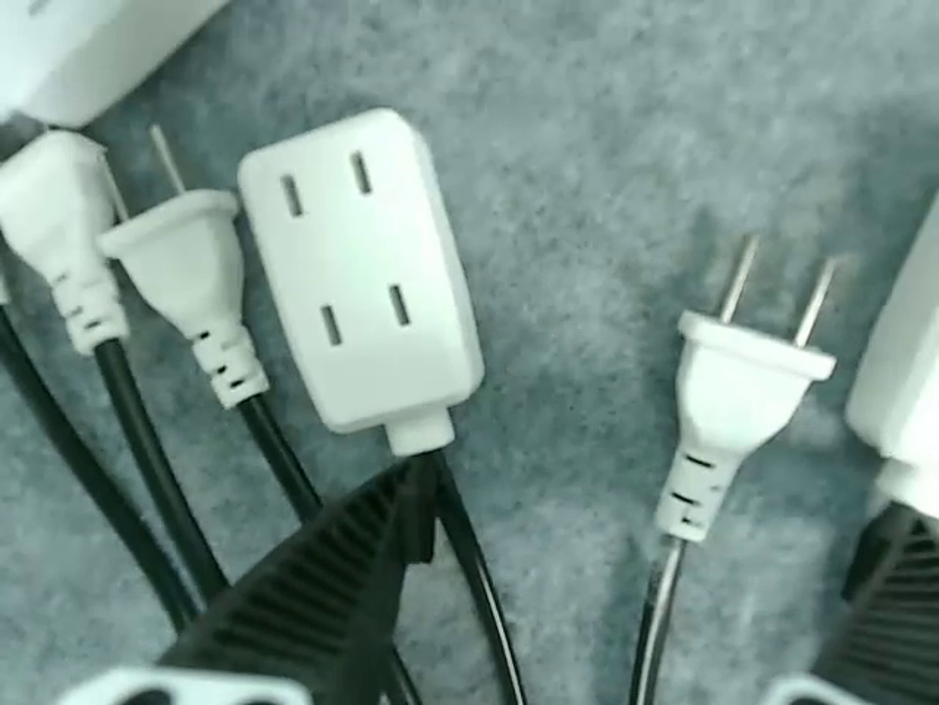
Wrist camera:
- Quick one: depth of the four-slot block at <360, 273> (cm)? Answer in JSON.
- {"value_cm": 10.6}
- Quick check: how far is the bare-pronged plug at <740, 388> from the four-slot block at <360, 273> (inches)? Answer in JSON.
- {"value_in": 2.5}
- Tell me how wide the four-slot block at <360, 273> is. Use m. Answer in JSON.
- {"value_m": 0.031}
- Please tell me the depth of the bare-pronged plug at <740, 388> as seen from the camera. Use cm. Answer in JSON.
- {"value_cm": 10.9}
